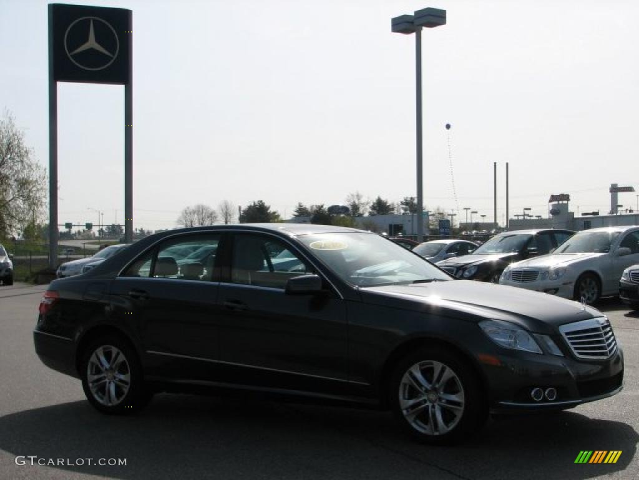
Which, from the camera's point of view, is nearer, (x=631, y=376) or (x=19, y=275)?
(x=631, y=376)

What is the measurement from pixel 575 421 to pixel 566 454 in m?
0.95

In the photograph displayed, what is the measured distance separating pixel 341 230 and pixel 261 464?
238 cm

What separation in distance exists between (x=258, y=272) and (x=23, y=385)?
11.4 ft

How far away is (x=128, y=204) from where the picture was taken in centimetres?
3362

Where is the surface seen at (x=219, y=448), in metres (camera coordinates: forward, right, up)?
(5.65, -0.71, -1.49)

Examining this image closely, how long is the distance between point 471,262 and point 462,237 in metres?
29.4

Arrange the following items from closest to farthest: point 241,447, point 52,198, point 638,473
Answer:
point 638,473
point 241,447
point 52,198

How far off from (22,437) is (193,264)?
6.22ft

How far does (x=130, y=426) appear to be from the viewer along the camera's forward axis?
6.40m

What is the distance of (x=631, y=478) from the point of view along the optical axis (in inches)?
185

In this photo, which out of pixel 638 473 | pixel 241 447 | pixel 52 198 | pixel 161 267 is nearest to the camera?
pixel 638 473

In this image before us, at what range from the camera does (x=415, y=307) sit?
5.47 metres

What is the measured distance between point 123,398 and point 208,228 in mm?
1609

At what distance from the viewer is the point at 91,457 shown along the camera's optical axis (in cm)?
550

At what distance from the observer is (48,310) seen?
288 inches

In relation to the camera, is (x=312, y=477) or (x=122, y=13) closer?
(x=312, y=477)

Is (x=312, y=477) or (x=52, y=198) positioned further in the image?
(x=52, y=198)

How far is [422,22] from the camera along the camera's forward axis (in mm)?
27047

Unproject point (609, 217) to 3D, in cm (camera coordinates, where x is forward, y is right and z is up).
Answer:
(4938, 1818, 139)

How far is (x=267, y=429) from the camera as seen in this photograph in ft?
20.3

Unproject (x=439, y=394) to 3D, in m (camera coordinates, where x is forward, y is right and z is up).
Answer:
(5.36, 0.82, -1.05)

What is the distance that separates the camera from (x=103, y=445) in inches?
229
